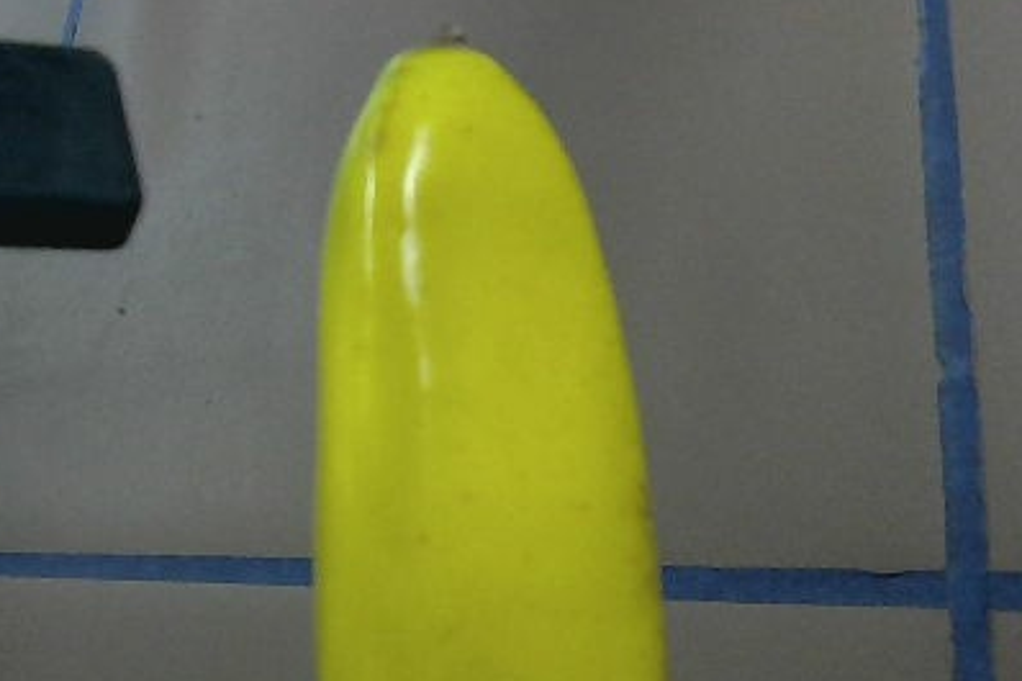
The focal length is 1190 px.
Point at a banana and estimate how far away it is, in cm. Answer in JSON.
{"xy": [491, 633], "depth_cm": 10.7}
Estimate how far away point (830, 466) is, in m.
0.337
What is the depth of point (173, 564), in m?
0.447
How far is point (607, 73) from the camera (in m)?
0.424
